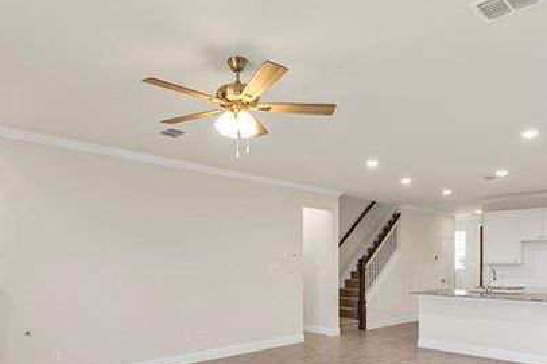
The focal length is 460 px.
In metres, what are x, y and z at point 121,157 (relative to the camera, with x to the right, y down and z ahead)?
(-1.89, -0.26, 5.68)

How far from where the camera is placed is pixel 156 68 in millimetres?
3363

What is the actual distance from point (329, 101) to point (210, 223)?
10.4 ft

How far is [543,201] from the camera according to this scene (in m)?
9.17

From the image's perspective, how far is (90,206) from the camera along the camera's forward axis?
533 cm

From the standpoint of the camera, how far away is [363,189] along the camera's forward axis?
8611 mm

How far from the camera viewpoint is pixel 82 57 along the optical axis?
3.22 m

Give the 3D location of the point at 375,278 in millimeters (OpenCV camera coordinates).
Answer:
(2169, 2154, 9768)

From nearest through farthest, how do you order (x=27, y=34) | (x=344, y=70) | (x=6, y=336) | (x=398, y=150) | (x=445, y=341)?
(x=27, y=34), (x=344, y=70), (x=6, y=336), (x=398, y=150), (x=445, y=341)

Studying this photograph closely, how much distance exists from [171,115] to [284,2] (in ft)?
6.93

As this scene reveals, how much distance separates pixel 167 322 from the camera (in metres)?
5.84

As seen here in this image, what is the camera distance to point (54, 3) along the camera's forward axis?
8.47ft

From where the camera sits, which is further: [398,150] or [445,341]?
[445,341]

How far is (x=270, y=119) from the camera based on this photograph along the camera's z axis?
464cm

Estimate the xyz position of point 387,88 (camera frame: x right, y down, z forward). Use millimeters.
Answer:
(876, -687, 3805)

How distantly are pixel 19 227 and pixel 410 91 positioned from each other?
4.06 metres

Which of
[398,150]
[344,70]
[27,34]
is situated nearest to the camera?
[27,34]

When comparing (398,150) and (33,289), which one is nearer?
(33,289)

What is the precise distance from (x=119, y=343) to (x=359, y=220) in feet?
23.5

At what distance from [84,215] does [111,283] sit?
88 cm

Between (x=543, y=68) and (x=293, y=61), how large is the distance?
5.74ft

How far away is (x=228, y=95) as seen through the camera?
3119 millimetres

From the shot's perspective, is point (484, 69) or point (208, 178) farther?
point (208, 178)
